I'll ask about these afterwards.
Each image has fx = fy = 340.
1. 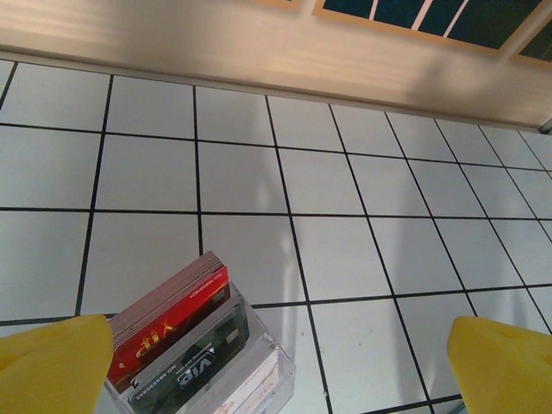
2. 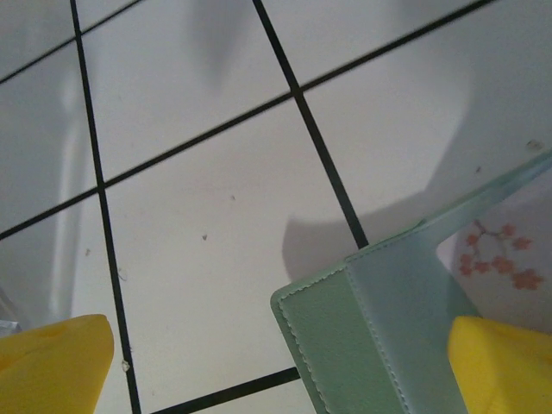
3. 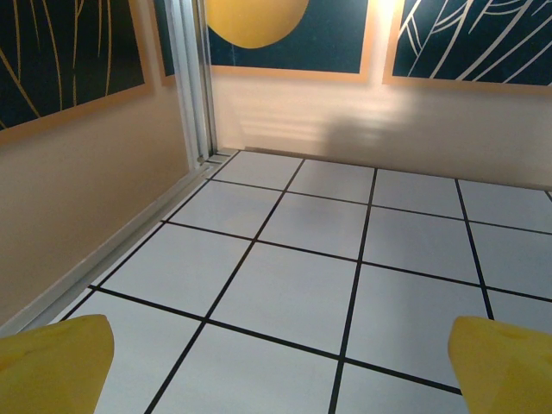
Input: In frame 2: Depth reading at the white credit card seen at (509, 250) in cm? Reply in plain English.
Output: About 10.2 cm.
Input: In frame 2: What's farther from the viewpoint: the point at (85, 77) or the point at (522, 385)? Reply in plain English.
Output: The point at (85, 77), it's more distant.
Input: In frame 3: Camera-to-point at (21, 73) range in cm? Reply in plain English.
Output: The point at (21, 73) sits about 28.3 cm away.
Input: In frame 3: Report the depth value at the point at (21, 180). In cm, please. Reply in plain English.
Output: Maybe 29.1 cm.
